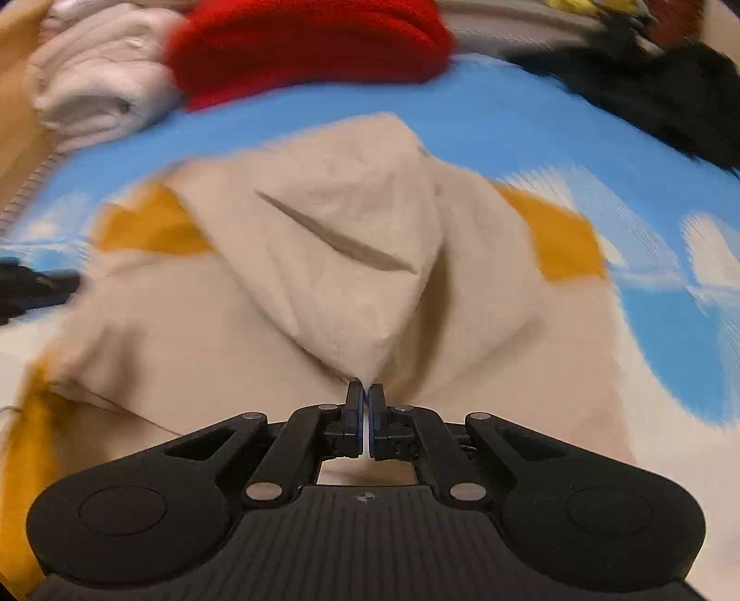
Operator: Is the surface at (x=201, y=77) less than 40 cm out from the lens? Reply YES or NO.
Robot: NO.
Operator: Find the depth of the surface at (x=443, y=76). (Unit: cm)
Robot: 56.8 cm.
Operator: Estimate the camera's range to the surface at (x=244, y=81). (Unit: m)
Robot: 0.591 m.
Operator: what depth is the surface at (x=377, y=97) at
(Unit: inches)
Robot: 20.7 in.
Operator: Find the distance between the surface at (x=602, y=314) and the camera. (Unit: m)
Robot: 0.250 m.
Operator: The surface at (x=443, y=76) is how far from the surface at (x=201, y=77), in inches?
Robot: 20.6 in.
